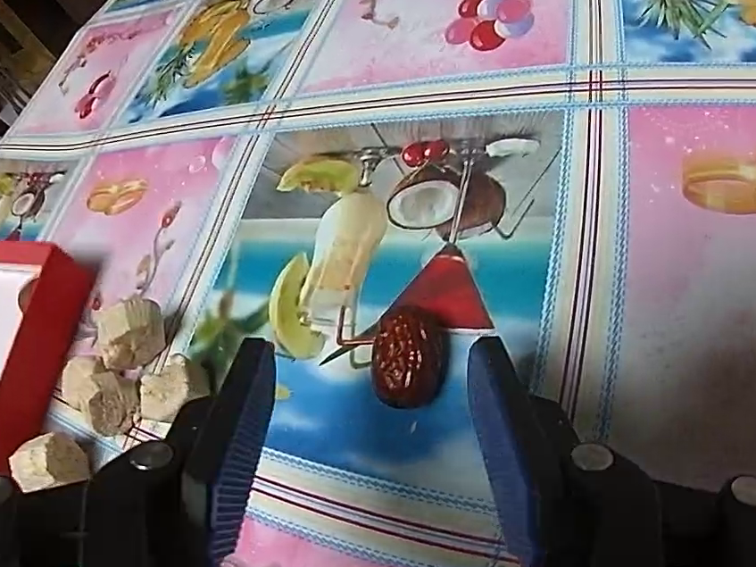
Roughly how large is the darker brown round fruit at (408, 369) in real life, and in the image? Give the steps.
True size ≈ 2.6 cm
Edge pixels: (408, 308), (408, 407)
Size in pixels = 407 - 308 = 99 px
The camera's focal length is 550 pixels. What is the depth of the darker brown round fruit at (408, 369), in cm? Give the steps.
Depth = focal length * true size / size in pixels = 550 * 2.6 / 99 = 14.4 cm
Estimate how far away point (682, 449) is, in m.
0.108
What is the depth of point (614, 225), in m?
0.150
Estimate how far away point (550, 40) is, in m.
0.203
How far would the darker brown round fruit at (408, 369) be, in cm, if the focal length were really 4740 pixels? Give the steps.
Depth = focal length * true size / size in pixels = 4740 * 2.6 / 99 = 124.5 cm
